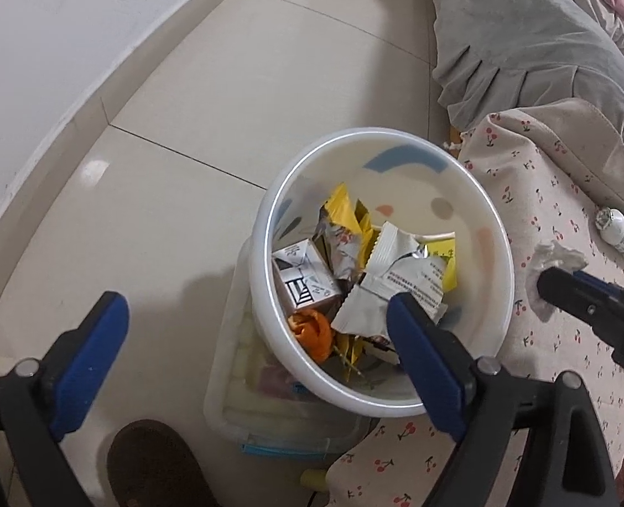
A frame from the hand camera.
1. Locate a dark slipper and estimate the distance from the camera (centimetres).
(160,482), 28.9 cm
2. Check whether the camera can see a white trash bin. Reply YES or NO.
YES
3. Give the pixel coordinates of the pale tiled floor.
(182,167)
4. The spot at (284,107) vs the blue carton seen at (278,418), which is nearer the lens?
I don't see the blue carton anywhere in the frame.
